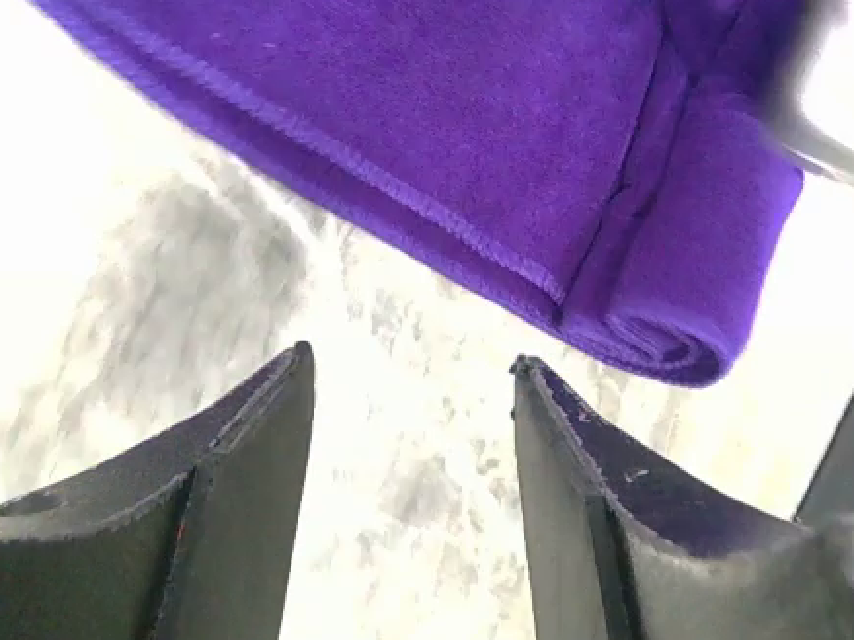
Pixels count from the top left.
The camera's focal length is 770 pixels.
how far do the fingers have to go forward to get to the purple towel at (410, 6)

Close to 140 millimeters.

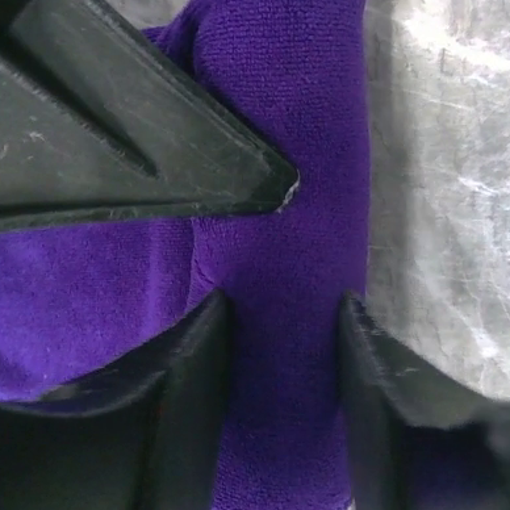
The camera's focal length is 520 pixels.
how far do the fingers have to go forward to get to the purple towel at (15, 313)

Close to 23 millimeters.

